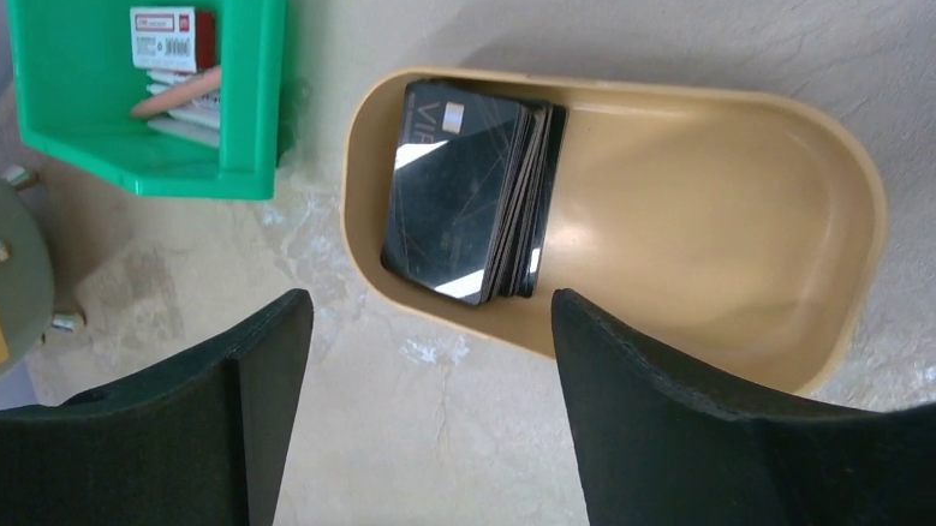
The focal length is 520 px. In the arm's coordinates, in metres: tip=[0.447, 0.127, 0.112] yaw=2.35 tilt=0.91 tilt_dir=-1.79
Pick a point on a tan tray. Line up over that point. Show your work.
Tan tray: at (734, 190)
Spot straight below the gripper: (555, 251)
Error right in the image ≈ 0.066 m
Error up in the image ≈ 0.029 m
Image right, in the arm's axes = (cos(yaw), sin(yaw)) = (cos(2.35), sin(2.35)) = (-0.703, 0.711)
Image up, in the arm's axes = (-sin(yaw), cos(yaw)) = (-0.711, -0.703)
Move = error right · image right + error up · image up = 0.066 · (-0.703, 0.711) + 0.029 · (-0.711, -0.703) = (-0.067, 0.027) m
Target = tip + move = (0.447, 0.127) + (-0.067, 0.027) = (0.380, 0.154) m
Distance to move = √((-0.067)² + 0.027²) = 0.072 m
Lined up already (within 0.02 m)? 0.072 ≥ 0.02, so no
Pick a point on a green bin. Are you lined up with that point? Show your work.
Green bin: at (266, 82)
Spot straight below the gripper: (555, 251)
Error right in the image ≈ -0.145 m
Error up in the image ≈ 0.078 m
Image right, in the arm's axes = (cos(yaw), sin(yaw)) = (cos(2.35), sin(2.35)) = (-0.703, 0.711)
Image up, in the arm's axes = (-sin(yaw), cos(yaw)) = (-0.711, -0.703)
Move = error right · image right + error up · image up = -0.145 · (-0.703, 0.711) + 0.078 · (-0.711, -0.703) = (0.046, -0.158) m
Target = tip + move = (0.447, 0.127) + (0.046, -0.158) = (0.493, -0.031) m
Distance to move = √(0.046² + (-0.158)²) = 0.165 m
Lined up (within 0.02 m)? 0.165 ≥ 0.02, so no
